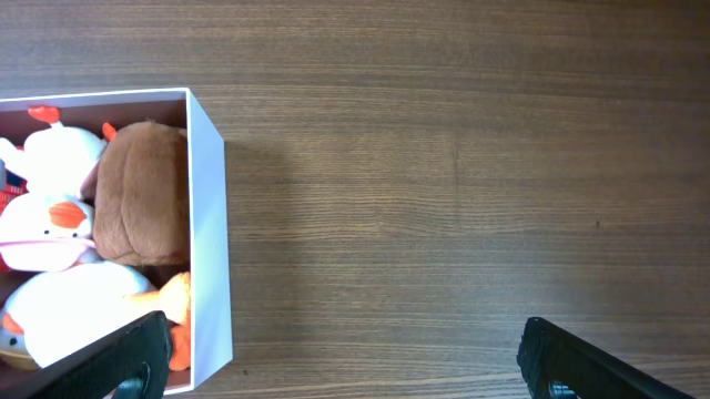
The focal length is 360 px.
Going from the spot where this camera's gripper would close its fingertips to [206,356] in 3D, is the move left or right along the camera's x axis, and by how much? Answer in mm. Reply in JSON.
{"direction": "left", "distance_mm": 88}

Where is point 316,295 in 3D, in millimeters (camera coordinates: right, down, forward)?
(-29, 82, 304)

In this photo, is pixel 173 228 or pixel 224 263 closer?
pixel 173 228

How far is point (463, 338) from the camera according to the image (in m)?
0.304

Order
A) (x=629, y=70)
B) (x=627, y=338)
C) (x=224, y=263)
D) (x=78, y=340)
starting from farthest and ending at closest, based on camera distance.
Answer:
(x=629, y=70) → (x=627, y=338) → (x=224, y=263) → (x=78, y=340)

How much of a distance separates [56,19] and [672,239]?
0.634m

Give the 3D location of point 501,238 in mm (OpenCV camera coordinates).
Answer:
(137, 37, 328)

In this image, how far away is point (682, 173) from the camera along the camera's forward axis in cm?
35.9

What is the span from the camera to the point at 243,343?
29.0 cm

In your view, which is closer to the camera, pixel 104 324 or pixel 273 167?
pixel 104 324

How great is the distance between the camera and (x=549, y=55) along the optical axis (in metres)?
0.381

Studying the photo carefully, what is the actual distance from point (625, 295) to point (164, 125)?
0.413 metres

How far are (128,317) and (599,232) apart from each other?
0.395m

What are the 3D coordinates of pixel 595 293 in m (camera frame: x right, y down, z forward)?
(0.220, 0.086, 0.322)

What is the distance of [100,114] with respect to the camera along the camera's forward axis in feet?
0.834

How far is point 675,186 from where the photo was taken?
35.4 centimetres

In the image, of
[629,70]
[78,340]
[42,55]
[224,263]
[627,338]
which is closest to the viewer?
[78,340]

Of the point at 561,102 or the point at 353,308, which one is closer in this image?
the point at 353,308

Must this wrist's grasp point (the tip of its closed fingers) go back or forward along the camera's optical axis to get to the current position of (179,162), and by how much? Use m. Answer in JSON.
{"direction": "forward", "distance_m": 0.153}

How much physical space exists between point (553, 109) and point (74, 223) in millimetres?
422

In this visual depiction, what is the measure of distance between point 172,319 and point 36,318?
9.9 cm

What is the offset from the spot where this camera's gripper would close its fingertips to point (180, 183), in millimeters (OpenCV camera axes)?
(-116, -45, 150)

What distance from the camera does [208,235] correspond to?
250 millimetres

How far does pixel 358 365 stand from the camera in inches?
11.52

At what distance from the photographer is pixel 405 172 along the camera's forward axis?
337 mm

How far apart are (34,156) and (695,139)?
58.8 centimetres

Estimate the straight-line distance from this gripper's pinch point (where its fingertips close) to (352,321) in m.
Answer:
0.217
